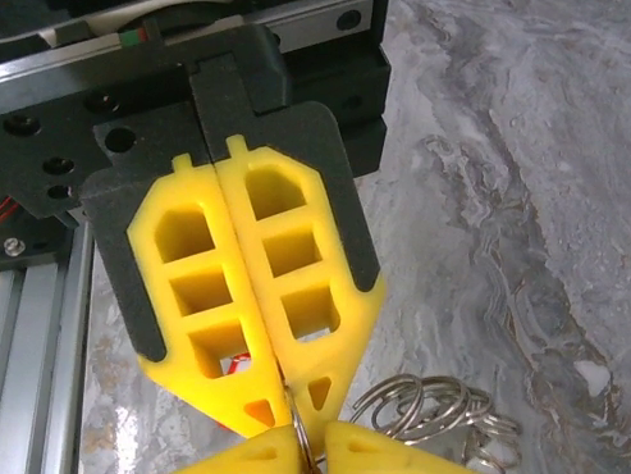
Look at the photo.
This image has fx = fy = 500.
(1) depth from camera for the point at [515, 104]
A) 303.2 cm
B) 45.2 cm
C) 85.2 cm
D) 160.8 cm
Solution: B)
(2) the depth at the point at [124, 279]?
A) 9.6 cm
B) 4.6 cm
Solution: A)
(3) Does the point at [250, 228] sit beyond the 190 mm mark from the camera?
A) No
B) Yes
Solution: A)
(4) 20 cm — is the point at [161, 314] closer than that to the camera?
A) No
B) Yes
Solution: B)
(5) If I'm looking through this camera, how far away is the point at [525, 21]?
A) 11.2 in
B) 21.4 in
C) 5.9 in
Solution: B)
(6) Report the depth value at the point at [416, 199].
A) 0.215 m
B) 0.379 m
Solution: B)
